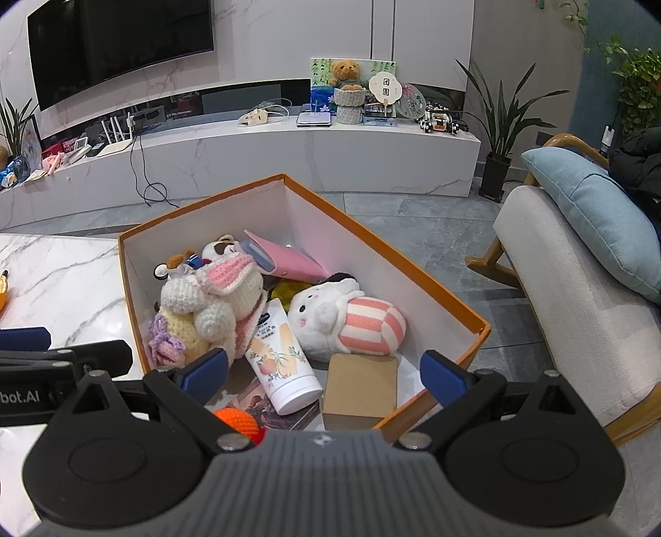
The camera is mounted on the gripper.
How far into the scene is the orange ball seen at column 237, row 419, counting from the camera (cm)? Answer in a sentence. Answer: Along the camera's viewing axis, the orange ball seen at column 237, row 419 is 20.6 cm out.
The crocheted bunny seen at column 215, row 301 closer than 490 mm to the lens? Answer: yes
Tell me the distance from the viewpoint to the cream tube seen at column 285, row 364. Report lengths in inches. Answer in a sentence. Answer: The cream tube seen at column 285, row 364 is at a depth of 9.7 in.
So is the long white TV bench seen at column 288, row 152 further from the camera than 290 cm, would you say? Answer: no
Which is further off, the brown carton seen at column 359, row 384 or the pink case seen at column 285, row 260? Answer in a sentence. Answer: Given the brown carton seen at column 359, row 384 and the pink case seen at column 285, row 260, the farther one from the lens is the pink case.
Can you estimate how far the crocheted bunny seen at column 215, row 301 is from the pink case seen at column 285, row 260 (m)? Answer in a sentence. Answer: As the crow flies, the pink case seen at column 285, row 260 to the crocheted bunny seen at column 215, row 301 is 0.107 m.
